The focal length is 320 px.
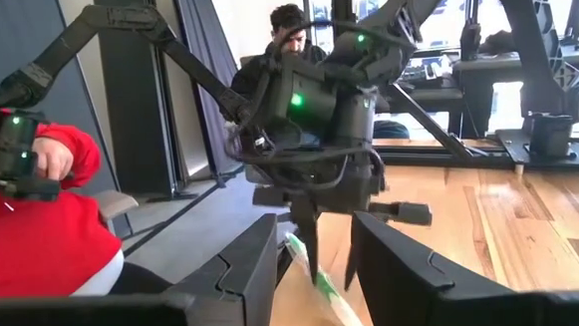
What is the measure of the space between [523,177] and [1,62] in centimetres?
194.5

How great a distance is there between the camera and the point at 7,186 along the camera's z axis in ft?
1.42

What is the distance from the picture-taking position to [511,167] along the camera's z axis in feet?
1.90

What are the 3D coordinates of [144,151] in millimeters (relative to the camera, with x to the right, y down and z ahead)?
(-1203, -99, 2647)

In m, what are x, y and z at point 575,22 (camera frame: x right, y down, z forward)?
(1.037, -0.510, 1.169)

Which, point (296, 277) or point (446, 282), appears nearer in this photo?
point (446, 282)

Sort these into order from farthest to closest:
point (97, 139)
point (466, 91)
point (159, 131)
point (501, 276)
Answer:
point (159, 131)
point (97, 139)
point (466, 91)
point (501, 276)

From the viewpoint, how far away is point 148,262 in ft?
5.93

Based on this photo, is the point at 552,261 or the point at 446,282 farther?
the point at 552,261

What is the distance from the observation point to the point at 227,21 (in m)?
3.10

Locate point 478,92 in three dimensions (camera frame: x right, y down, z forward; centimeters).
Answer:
(55.9, -20.9, 95.0)

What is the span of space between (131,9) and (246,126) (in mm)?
402

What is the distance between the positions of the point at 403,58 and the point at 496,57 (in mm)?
790

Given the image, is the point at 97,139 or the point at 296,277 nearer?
the point at 296,277

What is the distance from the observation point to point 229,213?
7.406ft

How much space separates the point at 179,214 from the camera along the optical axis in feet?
7.66

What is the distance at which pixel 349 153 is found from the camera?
1.004ft

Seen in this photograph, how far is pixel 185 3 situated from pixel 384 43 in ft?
8.25

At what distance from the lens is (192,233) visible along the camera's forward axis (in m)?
2.06

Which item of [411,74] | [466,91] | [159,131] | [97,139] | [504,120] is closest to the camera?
[504,120]

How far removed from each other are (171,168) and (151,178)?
191mm

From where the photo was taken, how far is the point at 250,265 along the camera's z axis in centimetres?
6.8

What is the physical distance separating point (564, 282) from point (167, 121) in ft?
8.76
